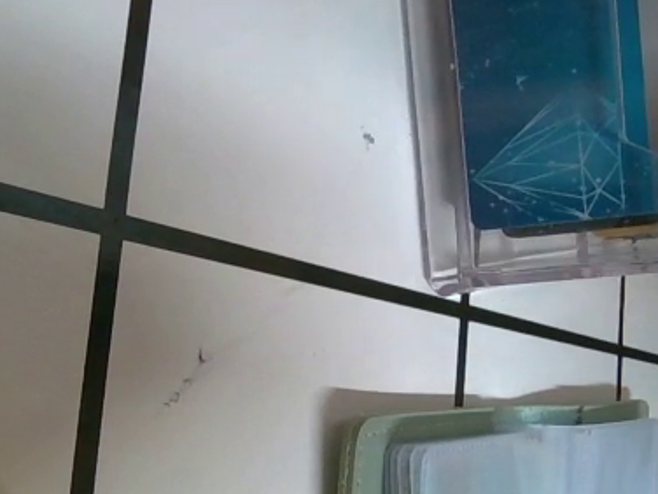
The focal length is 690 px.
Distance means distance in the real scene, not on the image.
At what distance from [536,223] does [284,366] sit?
2.68 inches

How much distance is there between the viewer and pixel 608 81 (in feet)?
0.505

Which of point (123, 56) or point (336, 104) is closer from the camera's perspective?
point (123, 56)

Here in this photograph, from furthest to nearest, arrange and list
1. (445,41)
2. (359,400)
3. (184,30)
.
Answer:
(445,41), (359,400), (184,30)

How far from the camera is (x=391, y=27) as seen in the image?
0.161 metres

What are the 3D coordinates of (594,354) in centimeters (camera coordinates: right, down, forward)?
(8.6, 3.5, 23.2)

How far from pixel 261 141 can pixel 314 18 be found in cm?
3.1

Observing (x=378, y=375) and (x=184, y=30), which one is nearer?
(x=184, y=30)

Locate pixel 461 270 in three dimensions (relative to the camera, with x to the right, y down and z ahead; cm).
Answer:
(3.2, 0.6, 17.4)

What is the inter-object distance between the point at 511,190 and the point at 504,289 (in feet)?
0.130

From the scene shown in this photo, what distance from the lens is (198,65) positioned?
0.393 ft

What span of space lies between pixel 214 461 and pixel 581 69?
11.1 cm

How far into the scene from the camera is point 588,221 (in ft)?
0.515

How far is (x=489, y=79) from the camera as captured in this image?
16.2 cm

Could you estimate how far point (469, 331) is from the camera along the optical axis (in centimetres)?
17.7

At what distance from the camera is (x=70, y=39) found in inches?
4.03

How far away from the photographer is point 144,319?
0.352ft
